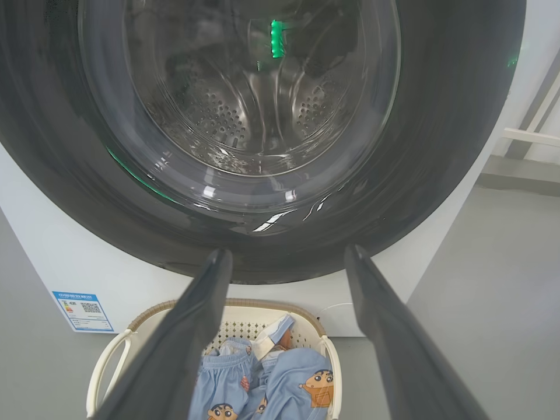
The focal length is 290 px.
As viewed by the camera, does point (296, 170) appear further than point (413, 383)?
Yes

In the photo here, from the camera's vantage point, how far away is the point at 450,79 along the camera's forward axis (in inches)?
9.87

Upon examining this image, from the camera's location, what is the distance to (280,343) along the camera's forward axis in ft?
1.517

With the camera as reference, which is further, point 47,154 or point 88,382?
point 88,382

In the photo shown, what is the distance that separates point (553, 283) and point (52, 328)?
3.948ft

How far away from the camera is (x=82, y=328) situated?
19.70 inches

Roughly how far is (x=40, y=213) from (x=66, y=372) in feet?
0.949

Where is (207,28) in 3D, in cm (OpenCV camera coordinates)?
(-7.3, -18.3, 28.7)

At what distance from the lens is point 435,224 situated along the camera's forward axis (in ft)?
1.266

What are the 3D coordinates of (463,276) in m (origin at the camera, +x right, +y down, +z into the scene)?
(0.492, 0.180, 0.745)

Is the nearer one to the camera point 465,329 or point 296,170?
point 296,170

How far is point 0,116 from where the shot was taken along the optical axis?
0.853 feet

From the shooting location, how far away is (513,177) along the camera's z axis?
47.11 inches

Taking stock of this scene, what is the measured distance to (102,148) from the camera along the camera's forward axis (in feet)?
1.020

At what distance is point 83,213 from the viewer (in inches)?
12.78

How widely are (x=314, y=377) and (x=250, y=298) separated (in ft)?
0.495

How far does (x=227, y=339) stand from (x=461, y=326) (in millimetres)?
514

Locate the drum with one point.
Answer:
[215, 111]
